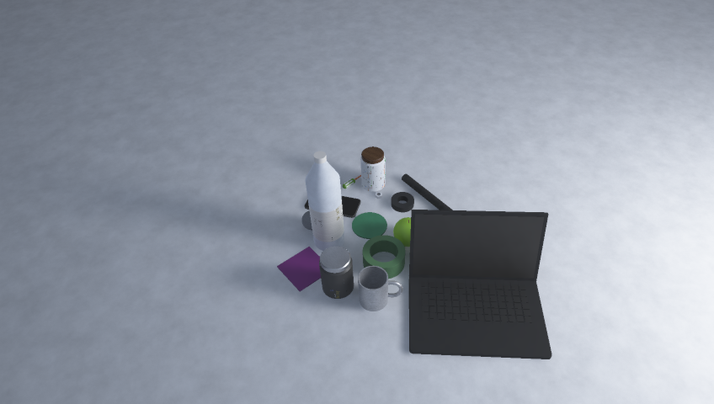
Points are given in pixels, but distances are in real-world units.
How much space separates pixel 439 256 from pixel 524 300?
237 mm

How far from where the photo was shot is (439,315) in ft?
4.234

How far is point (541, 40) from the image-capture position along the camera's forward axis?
2.267 meters

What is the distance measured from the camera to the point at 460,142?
178.9cm

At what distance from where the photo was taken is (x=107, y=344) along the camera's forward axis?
4.206 ft

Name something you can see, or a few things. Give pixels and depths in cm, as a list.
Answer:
- laptop (476, 284): 135.2 cm
- coaster (369, 225): 152.7 cm
- bottle (325, 203): 133.5 cm

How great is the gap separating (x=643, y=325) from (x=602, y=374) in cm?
18.5

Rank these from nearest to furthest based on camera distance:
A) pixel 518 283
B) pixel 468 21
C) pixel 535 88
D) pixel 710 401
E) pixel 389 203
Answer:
pixel 710 401
pixel 518 283
pixel 389 203
pixel 535 88
pixel 468 21

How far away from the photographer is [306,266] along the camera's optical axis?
1427 millimetres

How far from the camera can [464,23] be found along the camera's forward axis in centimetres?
240.6

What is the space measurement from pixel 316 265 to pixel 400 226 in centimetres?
25.2

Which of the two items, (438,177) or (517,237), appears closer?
(517,237)

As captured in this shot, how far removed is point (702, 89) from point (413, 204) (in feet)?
4.120

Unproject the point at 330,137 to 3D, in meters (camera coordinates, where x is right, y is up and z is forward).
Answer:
(-0.093, 0.225, 1.837)

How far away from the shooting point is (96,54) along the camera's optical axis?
2334 millimetres

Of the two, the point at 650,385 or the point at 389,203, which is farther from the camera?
the point at 389,203

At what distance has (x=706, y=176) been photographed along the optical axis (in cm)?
162.5

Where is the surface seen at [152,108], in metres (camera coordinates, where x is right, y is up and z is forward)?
(-0.781, 0.359, 2.011)
